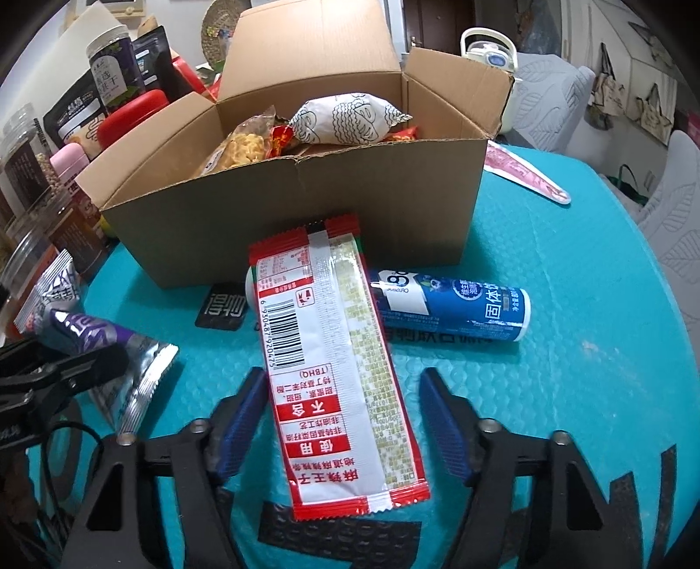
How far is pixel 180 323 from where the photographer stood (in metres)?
0.162

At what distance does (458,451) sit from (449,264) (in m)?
0.124

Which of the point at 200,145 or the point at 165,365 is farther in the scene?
the point at 200,145

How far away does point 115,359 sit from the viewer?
0.100 m

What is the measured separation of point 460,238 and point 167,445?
0.173m

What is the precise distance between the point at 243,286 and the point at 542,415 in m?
0.197

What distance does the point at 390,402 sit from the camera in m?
0.100

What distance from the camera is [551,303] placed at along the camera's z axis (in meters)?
0.137

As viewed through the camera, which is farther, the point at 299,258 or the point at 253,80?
the point at 253,80

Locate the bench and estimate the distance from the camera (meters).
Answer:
(569,272), 0.147 meters

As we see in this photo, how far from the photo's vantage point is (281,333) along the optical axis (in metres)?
0.115

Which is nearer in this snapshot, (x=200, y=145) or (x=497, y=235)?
(x=497, y=235)

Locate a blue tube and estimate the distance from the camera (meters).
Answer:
(460, 311), 0.116 meters

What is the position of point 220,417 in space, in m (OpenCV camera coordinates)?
(-0.041, 0.040, 0.077)

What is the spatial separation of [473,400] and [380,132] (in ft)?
0.643

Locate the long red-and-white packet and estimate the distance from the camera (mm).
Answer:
(333, 372), 107 mm

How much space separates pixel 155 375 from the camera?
11.6 cm

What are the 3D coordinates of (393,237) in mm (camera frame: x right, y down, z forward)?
(27, -34, 143)

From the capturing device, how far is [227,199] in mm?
116

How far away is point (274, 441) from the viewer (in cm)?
11.2
